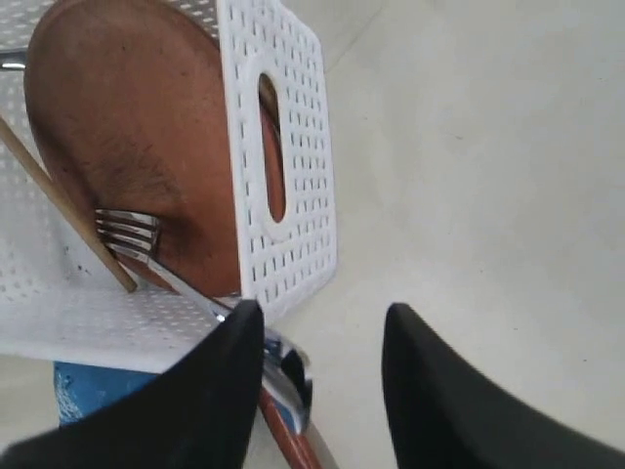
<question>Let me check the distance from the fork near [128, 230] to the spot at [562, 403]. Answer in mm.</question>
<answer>about 217 millimetres</answer>
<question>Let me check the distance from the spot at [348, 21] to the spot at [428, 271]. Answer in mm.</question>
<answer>about 119 millimetres</answer>
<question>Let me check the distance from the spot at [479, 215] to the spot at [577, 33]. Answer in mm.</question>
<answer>about 77 millimetres</answer>
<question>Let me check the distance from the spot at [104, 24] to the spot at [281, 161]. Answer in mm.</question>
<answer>about 98 millimetres</answer>
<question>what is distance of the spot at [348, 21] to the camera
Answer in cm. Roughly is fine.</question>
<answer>about 22 centimetres</answer>
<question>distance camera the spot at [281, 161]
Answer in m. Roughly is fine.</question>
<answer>about 0.18 metres</answer>
